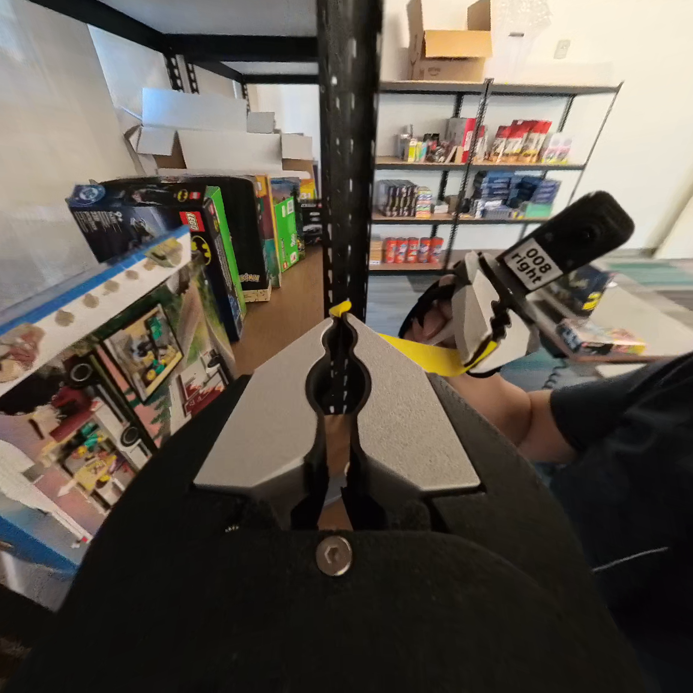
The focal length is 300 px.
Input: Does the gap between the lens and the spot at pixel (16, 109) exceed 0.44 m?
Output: Yep.
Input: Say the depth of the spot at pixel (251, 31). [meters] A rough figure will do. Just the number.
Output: 1.04
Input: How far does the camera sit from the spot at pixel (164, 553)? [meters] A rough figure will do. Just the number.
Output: 0.05
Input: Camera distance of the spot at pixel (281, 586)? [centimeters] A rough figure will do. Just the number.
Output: 5
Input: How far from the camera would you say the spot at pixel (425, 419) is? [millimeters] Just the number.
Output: 80
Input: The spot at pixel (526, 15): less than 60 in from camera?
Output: Nope.
